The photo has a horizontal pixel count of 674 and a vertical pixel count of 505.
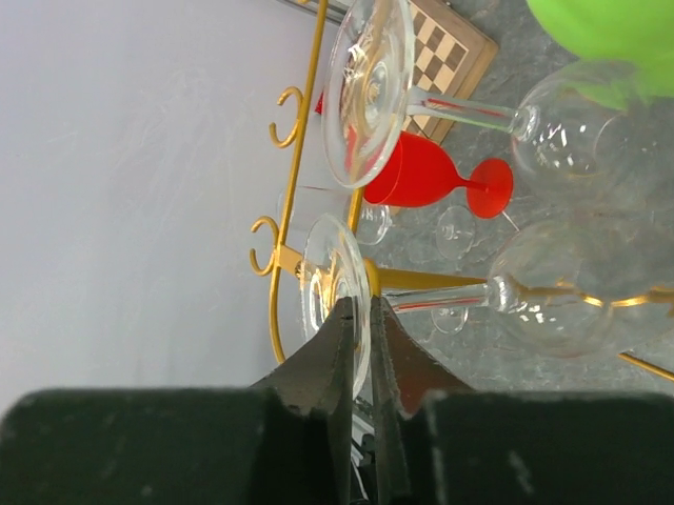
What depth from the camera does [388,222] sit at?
73.8 cm

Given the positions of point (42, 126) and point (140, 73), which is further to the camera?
point (140, 73)

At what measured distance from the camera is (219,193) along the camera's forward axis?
31.74 inches

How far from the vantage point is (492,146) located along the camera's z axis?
1.822 ft

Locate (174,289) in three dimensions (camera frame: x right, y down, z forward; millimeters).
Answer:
(-272, 63, 783)

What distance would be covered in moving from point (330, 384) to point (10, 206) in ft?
2.472

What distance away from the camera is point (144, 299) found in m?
0.763

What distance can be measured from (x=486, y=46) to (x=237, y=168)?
1.507 feet

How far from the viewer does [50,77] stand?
67.9cm

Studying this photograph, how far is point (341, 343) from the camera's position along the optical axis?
0.102 metres

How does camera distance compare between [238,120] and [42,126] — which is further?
[238,120]

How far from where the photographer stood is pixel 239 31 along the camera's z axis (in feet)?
2.620

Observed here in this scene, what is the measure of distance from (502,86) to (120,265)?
0.623m

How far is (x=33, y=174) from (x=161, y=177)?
171 millimetres

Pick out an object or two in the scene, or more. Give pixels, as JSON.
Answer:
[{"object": "wine glass rack", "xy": [429, 280]}]

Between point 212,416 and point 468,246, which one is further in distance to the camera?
point 468,246

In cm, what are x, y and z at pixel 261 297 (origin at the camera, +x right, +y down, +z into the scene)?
(-13.8, 8.3, 85.7)

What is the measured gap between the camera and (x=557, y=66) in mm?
482
